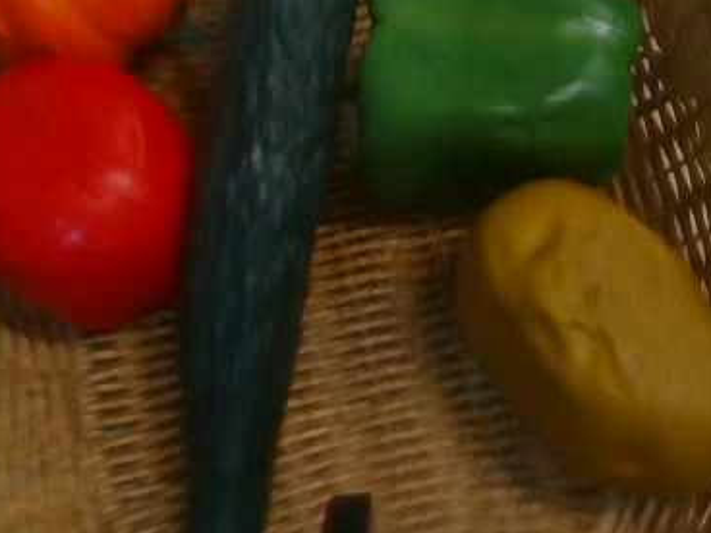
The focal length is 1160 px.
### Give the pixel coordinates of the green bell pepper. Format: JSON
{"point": [501, 62]}

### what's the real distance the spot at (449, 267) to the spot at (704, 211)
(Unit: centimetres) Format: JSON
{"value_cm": 8.1}

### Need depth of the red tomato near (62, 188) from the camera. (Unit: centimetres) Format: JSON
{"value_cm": 32.6}

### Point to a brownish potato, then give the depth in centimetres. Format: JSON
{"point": [605, 335], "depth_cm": 29.2}

